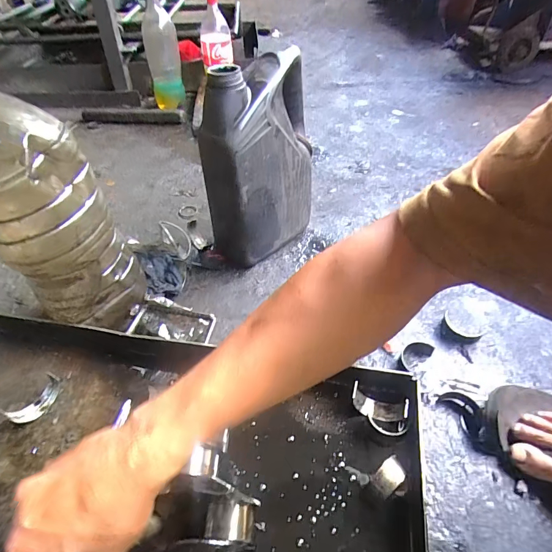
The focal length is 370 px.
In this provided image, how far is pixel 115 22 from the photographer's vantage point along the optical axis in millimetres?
1287

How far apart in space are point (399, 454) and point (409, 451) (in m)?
0.01

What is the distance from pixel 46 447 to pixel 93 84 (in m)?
1.17

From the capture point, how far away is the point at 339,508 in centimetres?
43.2

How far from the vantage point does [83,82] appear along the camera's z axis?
1.22 meters

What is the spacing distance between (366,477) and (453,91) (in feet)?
4.66

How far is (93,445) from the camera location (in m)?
0.25

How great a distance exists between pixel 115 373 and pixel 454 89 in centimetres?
148.8

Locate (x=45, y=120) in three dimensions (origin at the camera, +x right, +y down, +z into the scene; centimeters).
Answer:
(-27.3, -18.5, 44.3)

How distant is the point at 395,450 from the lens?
1.530 ft

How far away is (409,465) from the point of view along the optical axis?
452 millimetres

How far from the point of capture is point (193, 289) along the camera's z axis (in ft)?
2.31

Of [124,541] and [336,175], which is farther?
[336,175]

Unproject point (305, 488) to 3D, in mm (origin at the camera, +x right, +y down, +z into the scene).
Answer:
(36, 255, 448)

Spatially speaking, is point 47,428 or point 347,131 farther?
point 347,131

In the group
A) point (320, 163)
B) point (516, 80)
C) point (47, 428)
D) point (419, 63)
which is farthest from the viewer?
point (419, 63)

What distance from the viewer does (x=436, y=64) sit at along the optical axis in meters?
1.56

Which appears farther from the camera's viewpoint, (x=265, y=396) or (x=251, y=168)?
(x=251, y=168)

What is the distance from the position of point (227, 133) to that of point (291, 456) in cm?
45.3

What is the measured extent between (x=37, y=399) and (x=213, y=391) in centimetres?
43.3

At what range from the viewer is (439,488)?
455 mm

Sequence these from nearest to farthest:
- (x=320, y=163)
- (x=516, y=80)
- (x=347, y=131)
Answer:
(x=320, y=163) → (x=347, y=131) → (x=516, y=80)

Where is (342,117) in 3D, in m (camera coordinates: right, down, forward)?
(0.222, -0.530, 1.247)
